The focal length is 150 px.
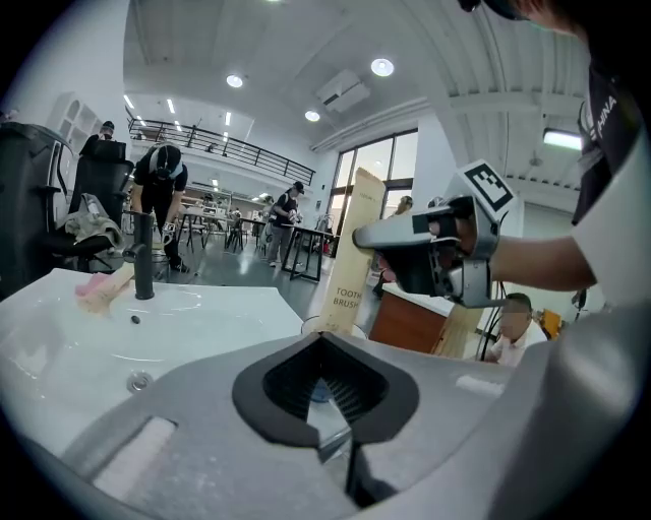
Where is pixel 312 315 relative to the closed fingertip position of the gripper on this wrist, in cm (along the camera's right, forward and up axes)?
(-10.5, 120.8, -45.9)

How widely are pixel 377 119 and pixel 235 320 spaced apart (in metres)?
5.741

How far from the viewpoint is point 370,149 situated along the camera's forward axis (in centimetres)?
458.3

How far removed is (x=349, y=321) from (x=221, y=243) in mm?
3902

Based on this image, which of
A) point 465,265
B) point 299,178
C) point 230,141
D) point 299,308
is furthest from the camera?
point 299,178

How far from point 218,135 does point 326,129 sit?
14.152 ft

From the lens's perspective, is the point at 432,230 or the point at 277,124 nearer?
the point at 432,230

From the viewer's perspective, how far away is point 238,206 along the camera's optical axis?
18.356ft

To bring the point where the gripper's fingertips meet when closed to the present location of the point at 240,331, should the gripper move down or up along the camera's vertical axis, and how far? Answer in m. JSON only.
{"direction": "down", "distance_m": 0.085}

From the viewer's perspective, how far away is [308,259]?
2.659m

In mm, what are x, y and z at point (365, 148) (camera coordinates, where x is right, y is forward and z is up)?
(1511, 4752, 3946)

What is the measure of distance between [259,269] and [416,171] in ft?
13.058

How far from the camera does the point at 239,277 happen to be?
5.596 ft

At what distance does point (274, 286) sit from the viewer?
5.685 feet

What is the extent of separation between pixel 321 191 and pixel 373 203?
6327 mm

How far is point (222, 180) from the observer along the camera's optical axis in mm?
4779

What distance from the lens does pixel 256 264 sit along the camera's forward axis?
2398 millimetres

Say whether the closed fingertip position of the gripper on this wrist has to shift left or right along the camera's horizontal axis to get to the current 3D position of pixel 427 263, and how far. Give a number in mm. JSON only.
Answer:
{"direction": "right", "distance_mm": 109}

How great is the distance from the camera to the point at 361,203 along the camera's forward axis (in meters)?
0.175

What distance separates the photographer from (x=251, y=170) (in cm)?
482.0

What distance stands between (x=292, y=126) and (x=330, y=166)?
2.297 metres

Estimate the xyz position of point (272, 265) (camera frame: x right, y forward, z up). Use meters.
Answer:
(-0.868, 2.513, -0.127)

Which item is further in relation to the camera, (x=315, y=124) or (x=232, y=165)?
(x=315, y=124)

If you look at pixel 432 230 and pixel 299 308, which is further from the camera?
pixel 299 308

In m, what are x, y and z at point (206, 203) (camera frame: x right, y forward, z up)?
(-3.646, 3.992, 1.709)

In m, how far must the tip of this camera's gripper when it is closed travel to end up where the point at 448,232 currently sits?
0.141

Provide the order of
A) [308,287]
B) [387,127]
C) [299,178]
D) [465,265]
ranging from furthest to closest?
[299,178], [387,127], [308,287], [465,265]
